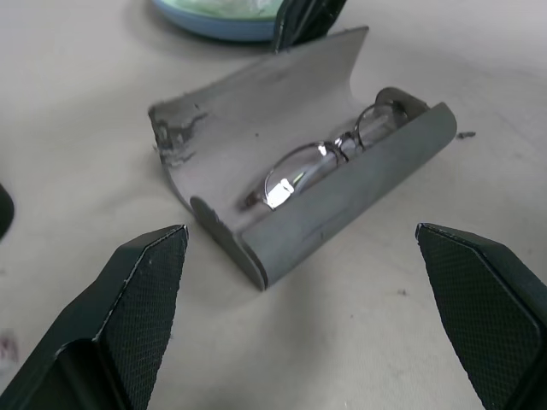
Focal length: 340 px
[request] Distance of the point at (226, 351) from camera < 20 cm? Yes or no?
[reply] yes
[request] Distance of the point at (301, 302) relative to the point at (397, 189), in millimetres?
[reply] 95 mm
